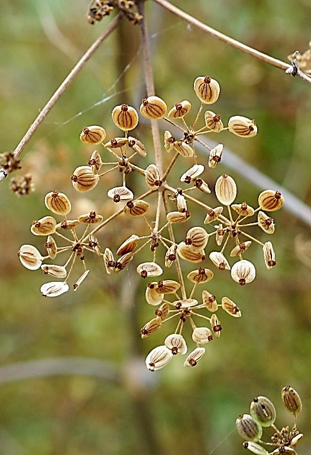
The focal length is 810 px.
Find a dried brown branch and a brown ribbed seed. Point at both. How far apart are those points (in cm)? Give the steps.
Dried brown branch: at (65, 85), depth ≈ 17.5 cm
Brown ribbed seed: at (263, 411), depth ≈ 16.7 cm
Gap in the image plane ≈ 8.0 cm
Depth gap = 17.5 - 16.7 = 0.8 cm
Straight-line distance = √(gap in the image plane² + depth gap²) = √(8.0² + 0.8²) = 8.0 cm
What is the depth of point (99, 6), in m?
0.194
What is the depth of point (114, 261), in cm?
16.2
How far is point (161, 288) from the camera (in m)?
0.160
